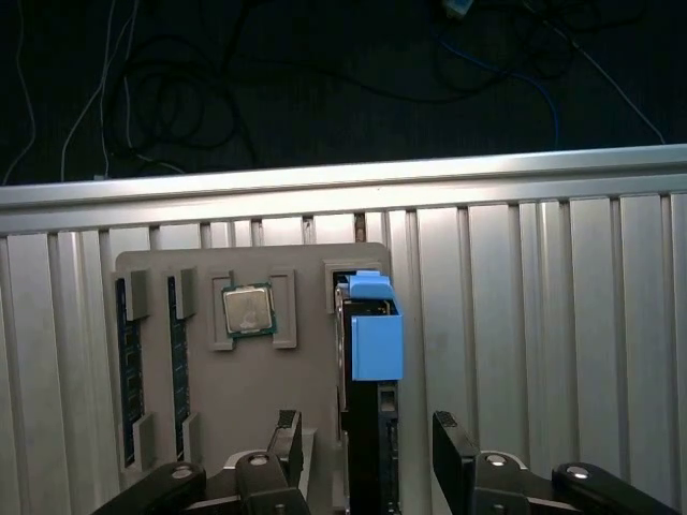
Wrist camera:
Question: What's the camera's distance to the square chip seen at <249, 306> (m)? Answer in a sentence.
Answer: The distance between the lens and the square chip seen at <249, 306> is 0.309 metres.

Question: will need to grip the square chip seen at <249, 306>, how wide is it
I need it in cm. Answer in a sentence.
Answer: Measured across, the square chip seen at <249, 306> comes to 3.5 centimetres.

